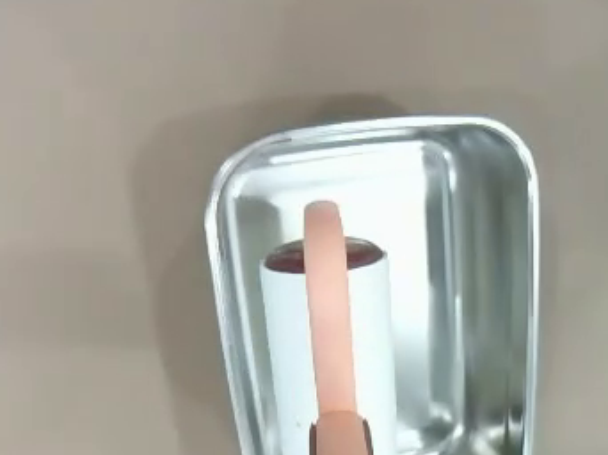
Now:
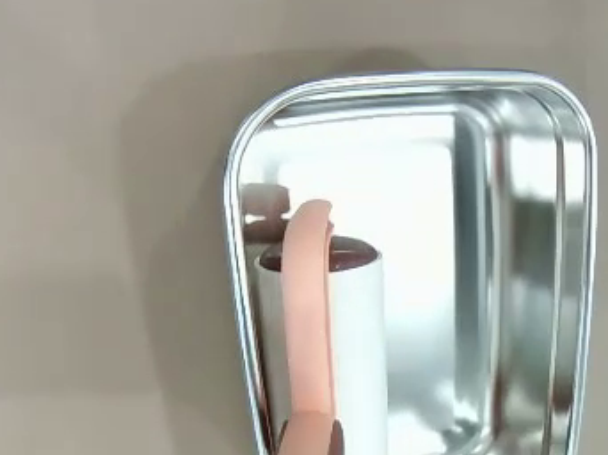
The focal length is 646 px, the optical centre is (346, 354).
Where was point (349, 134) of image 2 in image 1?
[327, 168]
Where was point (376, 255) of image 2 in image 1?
moved
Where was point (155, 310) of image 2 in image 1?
[164, 318]
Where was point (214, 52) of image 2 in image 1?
[210, 101]
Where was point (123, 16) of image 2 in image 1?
[133, 73]
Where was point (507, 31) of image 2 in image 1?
[472, 71]
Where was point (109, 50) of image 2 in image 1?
[122, 101]
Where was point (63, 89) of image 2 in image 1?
[85, 134]
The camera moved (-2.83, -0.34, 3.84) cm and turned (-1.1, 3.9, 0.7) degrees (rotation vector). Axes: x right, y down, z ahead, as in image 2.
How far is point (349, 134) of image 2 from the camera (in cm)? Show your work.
Same point in image 1: (327, 168)
Lens distortion: too large to triangulate
Estimated depth ≈ 22.8 cm
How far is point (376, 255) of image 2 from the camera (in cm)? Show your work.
Same point in image 1: it moved, so can't triangulate
Estimated depth ≈ 20.8 cm
